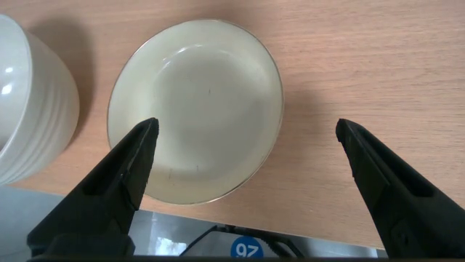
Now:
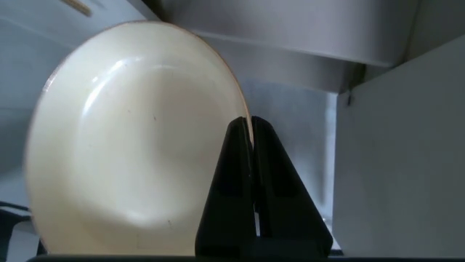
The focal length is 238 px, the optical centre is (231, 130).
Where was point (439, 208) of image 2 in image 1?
out of view
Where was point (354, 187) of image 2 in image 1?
out of view
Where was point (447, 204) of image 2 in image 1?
out of view
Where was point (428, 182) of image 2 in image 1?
out of view
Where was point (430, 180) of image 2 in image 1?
out of view
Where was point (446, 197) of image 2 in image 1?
out of view
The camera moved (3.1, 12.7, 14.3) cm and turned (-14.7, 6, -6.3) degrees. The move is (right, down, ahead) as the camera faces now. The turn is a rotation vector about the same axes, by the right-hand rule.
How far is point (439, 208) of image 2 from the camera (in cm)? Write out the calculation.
In image 1: out of view, so can't triangulate
Depth: about 27.1 cm
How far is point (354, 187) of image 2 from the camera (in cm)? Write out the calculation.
In image 1: out of view, so can't triangulate
Depth: about 53.4 cm
